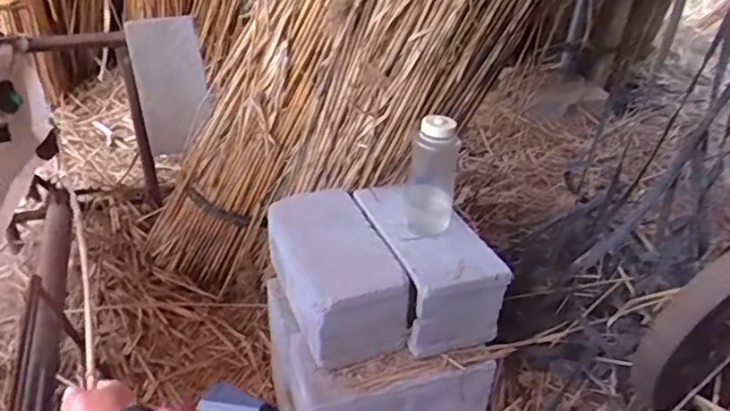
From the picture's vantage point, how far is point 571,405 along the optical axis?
138.9cm

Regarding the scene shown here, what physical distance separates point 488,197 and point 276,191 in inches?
42.88

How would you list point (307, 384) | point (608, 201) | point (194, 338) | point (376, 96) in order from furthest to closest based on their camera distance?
point (194, 338), point (608, 201), point (376, 96), point (307, 384)

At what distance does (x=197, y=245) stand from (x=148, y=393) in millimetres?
470

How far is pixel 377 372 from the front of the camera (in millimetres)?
1184

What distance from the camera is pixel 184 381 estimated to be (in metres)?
1.640

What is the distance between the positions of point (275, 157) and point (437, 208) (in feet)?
1.784

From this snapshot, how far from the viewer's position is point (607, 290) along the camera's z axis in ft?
5.208

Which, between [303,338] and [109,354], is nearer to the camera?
[303,338]

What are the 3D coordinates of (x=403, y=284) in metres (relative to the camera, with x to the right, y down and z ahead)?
(0.074, 0.154, 1.130)

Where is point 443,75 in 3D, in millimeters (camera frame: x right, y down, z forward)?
(166, -276, 1229)

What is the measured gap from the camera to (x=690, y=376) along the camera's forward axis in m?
0.984

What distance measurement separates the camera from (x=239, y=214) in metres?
1.767

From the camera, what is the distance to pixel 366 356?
120.1cm

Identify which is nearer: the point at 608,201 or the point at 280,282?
the point at 280,282

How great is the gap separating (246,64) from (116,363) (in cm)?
91.8

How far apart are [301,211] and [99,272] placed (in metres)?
0.960

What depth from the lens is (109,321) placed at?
1.773 metres

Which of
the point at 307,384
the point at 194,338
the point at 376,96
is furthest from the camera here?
the point at 194,338

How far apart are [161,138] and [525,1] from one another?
4.149ft

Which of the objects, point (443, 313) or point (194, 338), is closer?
point (443, 313)

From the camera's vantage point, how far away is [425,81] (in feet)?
4.066

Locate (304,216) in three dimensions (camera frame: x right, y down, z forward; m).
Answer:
(-0.135, 0.025, 1.300)
